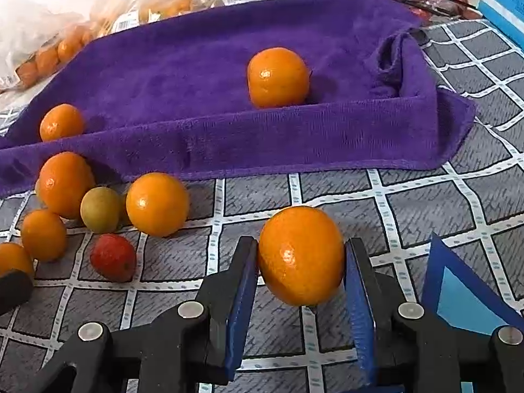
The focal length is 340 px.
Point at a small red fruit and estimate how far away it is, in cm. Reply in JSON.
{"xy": [111, 256], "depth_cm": 13.5}
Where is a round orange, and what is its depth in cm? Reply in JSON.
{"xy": [301, 256], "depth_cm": 10.3}
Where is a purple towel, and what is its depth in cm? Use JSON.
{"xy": [160, 94], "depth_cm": 26.2}
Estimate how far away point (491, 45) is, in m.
0.250
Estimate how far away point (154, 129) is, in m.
0.171
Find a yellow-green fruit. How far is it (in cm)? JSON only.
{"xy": [99, 205], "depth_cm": 15.9}
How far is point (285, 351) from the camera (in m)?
0.115
